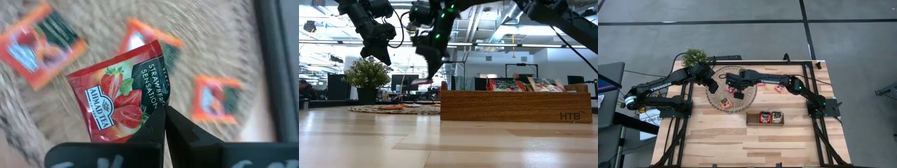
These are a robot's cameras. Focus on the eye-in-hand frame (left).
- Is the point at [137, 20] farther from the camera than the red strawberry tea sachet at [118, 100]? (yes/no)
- Yes
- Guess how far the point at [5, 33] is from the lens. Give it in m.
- Roughly 0.156m
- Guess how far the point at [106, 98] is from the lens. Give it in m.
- Roughly 0.110m
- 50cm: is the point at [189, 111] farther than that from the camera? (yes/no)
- No
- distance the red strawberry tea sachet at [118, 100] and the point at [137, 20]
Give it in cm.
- Roughly 12.4cm
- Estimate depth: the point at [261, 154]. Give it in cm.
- Roughly 3.7cm
